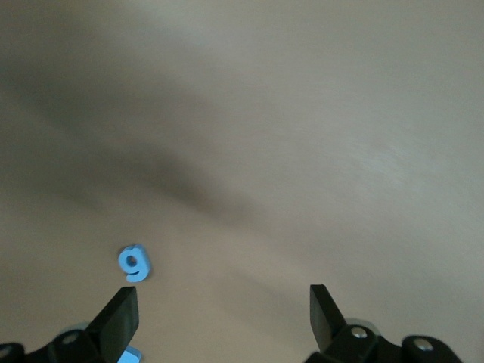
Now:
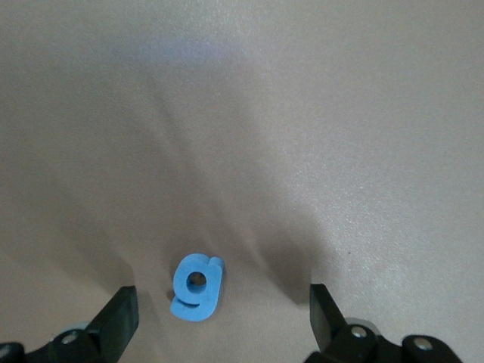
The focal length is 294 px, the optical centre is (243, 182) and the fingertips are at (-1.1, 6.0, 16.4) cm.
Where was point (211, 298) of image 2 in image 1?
[142, 265]
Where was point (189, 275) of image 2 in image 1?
[126, 259]
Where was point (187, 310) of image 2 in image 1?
[134, 276]
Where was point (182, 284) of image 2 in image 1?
[125, 264]
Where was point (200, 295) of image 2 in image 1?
[136, 266]
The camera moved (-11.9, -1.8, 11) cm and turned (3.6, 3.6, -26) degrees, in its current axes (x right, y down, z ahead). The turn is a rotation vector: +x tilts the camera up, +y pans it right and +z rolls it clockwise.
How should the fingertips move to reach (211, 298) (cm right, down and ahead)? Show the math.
In image 1: (142, 265)
Lens distortion: small
With the camera's turn undone = (142, 265) rotated by (-3.6, -3.6, 26) degrees = (88, 228)
Disparity in x = 88 - 211 = -123 px
Pixels from centre = 88 - 243 = -155 px
Depth = (focal length * move right - pixels from centre * move ahead) / disparity = (294 * (-11.9) - (-155) * 11) / (-123) = (-3498.6 - (-1705)) / (-123) = -1793.6 / (-123) = 14.6 cm
Right of the camera = (x - centre x) * depth / focal length = (211 - 243) * 14.6 / 294 = -1.6 cm
Down from the camera = (y - centre y) * depth / focal length = (298 - 182) * 14.6 / 294 = 5.8 cm
From the fingertips = (right, down, depth) - fingertips = (-1.6, 5.8, 14.6) - (-1.1, 6.0, 16.4) = (-0.5, -0.2, -1.8) cm
Between the fingers? yes
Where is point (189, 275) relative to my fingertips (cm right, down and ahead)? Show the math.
In image 1: (126, 259)
Lens distortion: small
With the camera's turn undone = (126, 259) rotated by (-3.6, -3.6, 26) degrees = (76, 215)
Disparity in x = 76 - 189 = -113 px
Pixels from centre = 76 - 243 = -167 px
Depth = (focal length * move right - pixels from centre * move ahead) / disparity = (294 * (-11.9) - (-167) * 11) / (-113) = (-3498.6 - (-1837)) / (-113) = -1661.6 / (-113) = 14.7 cm
Right of the camera = (x - centre x) * depth / focal length = (189 - 243) * 14.7 / 294 = -2.7 cm
Down from the camera = (y - centre y) * depth / focal length = (275 - 182) * 14.7 / 294 = 4.6 cm
From the fingertips = (right, down, depth) - fingertips = (-2.7, 4.6, 14.7) - (-1.1, 6.0, 16.4) = (-1.6, -1.4, -1.7) cm
Between the fingers? maybe
